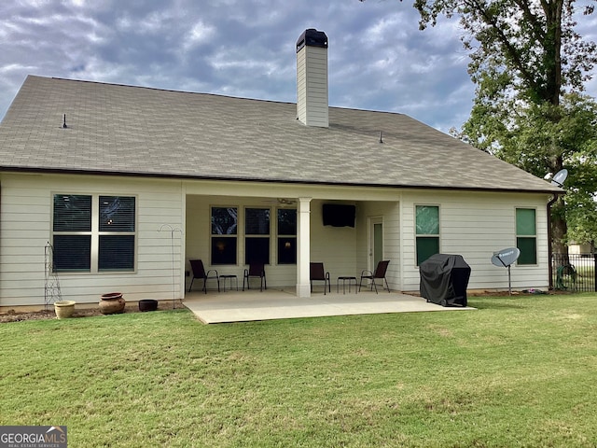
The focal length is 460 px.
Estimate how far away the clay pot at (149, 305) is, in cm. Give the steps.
Edges: (138, 305), (158, 305)
True size ≈ 35.9 cm
Apparent size = 158 − 138 = 20 px
Distance = focal length × true size / apparent size = 460 × 35.9 / 20 = 825.7 cm
